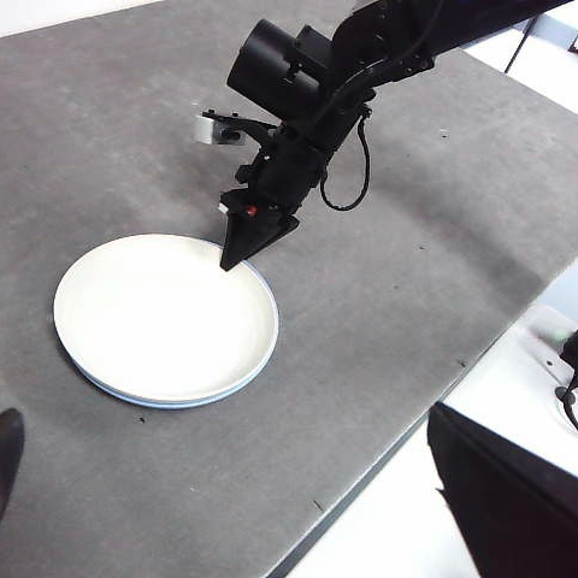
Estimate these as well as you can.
Straight-line range from the fingertips to the white plate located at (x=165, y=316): 0.41 m.
